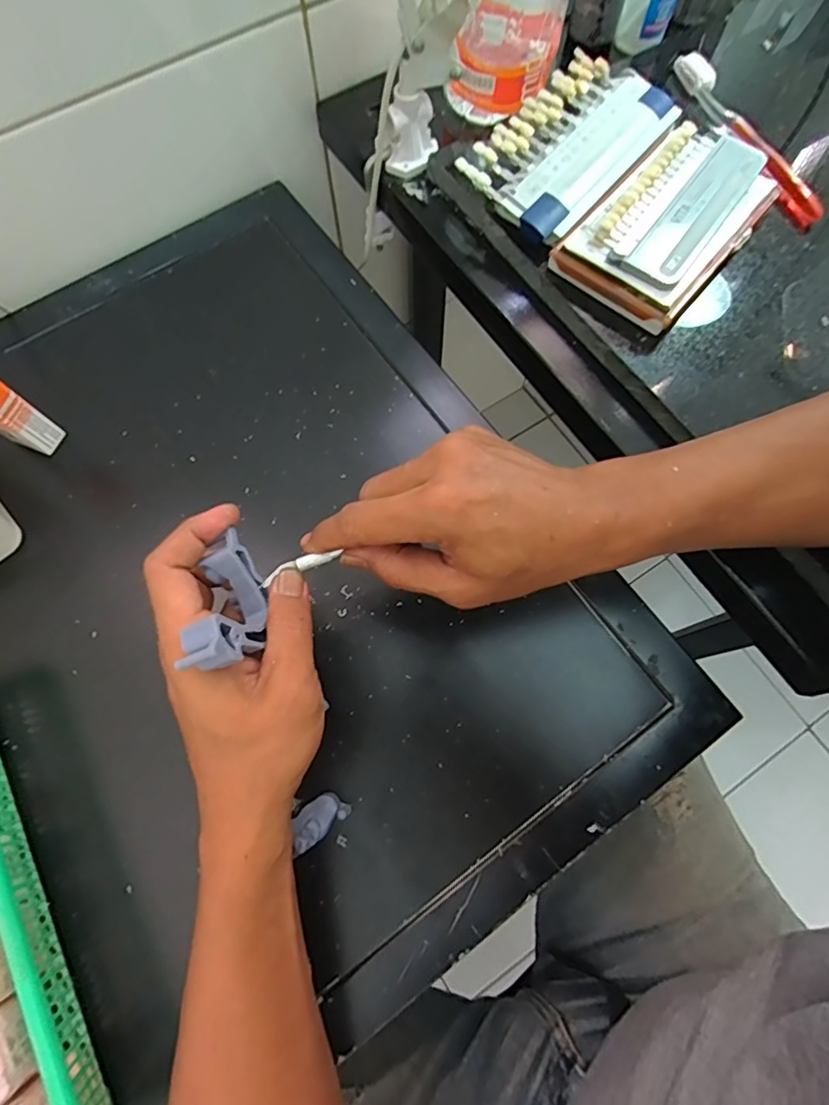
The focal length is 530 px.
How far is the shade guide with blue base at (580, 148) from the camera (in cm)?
40.5
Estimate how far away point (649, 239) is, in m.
0.360
